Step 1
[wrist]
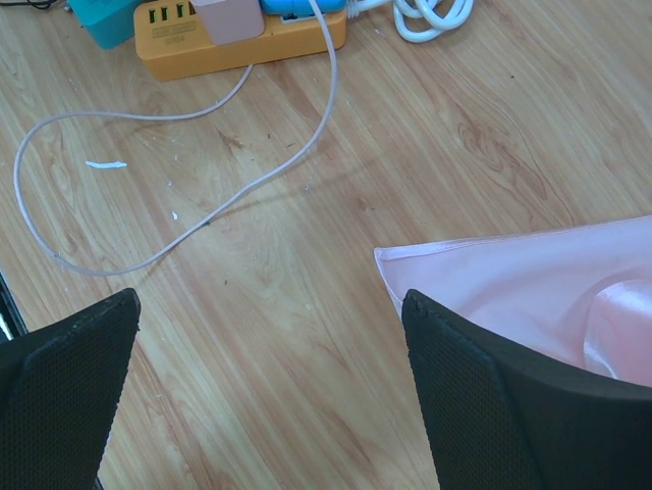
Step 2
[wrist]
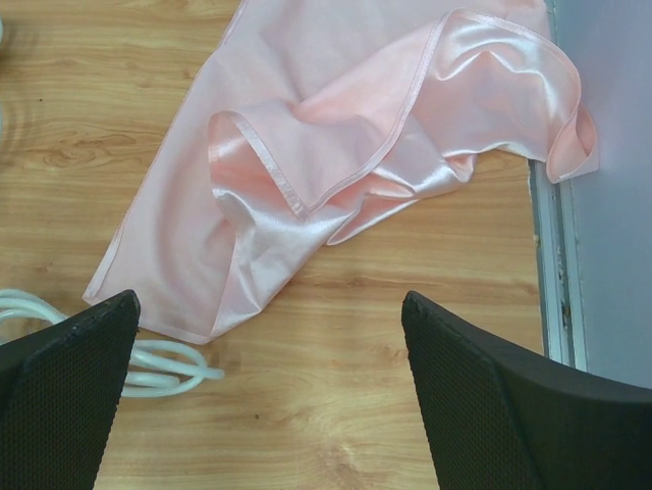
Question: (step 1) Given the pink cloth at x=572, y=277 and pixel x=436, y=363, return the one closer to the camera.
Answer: pixel x=436, y=363

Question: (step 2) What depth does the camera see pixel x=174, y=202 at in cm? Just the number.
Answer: 35.6

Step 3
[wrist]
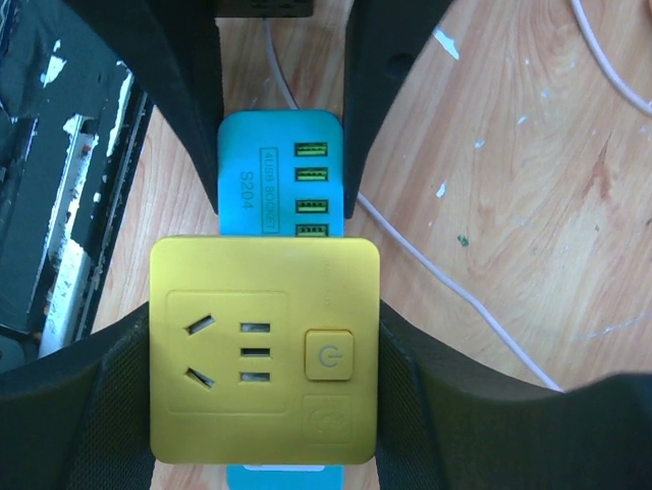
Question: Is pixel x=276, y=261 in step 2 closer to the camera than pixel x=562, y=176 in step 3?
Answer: No

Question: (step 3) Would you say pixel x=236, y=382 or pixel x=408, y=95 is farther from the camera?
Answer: pixel x=408, y=95

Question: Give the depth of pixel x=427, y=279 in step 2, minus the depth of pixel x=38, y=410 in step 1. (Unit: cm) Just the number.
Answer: 28.0

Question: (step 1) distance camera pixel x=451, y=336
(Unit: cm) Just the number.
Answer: 10.8

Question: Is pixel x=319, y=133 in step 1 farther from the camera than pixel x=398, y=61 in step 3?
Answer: Yes

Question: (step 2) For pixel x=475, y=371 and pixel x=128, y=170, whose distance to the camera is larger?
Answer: pixel x=128, y=170

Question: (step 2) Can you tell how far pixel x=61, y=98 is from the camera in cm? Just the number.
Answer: 37.3

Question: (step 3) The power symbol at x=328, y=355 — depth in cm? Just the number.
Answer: 10.7

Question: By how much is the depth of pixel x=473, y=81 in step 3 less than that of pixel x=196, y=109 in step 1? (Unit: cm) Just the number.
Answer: 14.0

